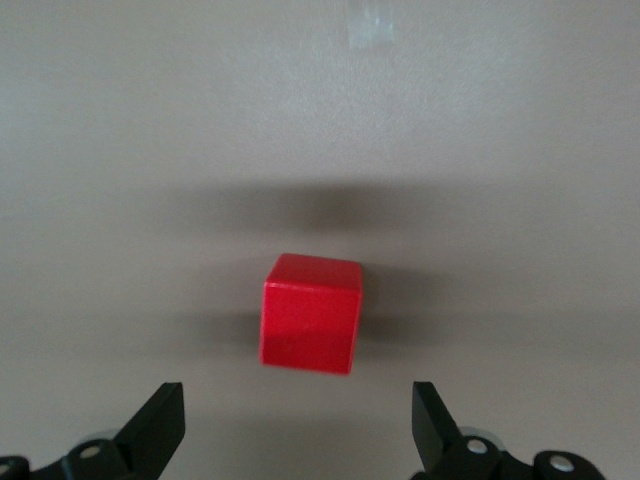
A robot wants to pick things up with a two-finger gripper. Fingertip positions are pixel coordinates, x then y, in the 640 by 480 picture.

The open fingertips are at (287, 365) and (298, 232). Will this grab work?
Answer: Yes

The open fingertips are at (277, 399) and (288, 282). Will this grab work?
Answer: No

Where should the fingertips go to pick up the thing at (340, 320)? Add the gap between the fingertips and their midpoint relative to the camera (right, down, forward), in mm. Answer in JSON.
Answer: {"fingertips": [[253, 296], [374, 313]], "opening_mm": 72, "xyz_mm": [-6, 36, 228]}

